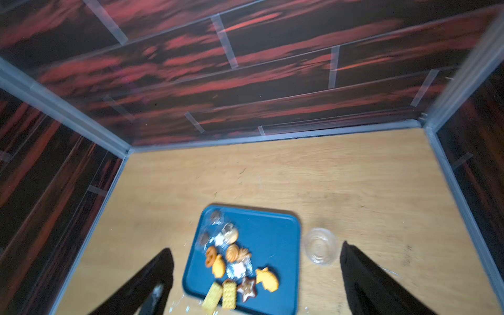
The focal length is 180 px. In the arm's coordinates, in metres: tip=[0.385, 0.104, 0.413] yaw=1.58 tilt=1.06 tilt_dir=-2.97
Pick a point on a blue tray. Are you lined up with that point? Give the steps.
Blue tray: pixel (270, 231)
Where the gripper would land if lowered vertically: (301, 274)
Offset right in the image ≈ -0.069 m
Offset up in the image ≈ 0.093 m
Image right, in the arm's axes = (cos(yaw), sin(yaw)) = (cos(1.58), sin(1.58)) = (-0.009, 1.000)
Image up, in the arm's axes = (-sin(yaw), cos(yaw)) = (-1.000, -0.009)
Move = offset right × image right + offset up × image up = -0.069 × (-0.009, 1.000) + 0.093 × (-1.000, -0.009) = (-0.092, -0.070) m
Target = tip + move = (0.385, 0.104) + (-0.092, -0.070) = (0.293, 0.034) m
Distance to move = √((-0.092)² + (-0.070)²) = 0.116 m
Lined up (within 0.02 m)? 0.116 ≥ 0.02, so no
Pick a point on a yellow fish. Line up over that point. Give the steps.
Yellow fish: pixel (266, 277)
Where the gripper would land if lowered vertically: (301, 274)
Offset right in the image ≈ -0.079 m
Offset up in the image ≈ -0.006 m
Image right, in the arm's axes = (cos(yaw), sin(yaw)) = (cos(1.58), sin(1.58)) = (-0.009, 1.000)
Image up, in the arm's axes = (-sin(yaw), cos(yaw)) = (-1.000, -0.009)
Move = offset right × image right + offset up × image up = -0.079 × (-0.009, 1.000) + (-0.006) × (-1.000, -0.009) = (0.007, -0.079) m
Target = tip + move = (0.385, 0.104) + (0.007, -0.079) = (0.392, 0.025) m
Distance to move = √(0.007² + (-0.079)²) = 0.079 m
Lined up to begin with (within 0.02 m)? 0.079 ≥ 0.02, so no
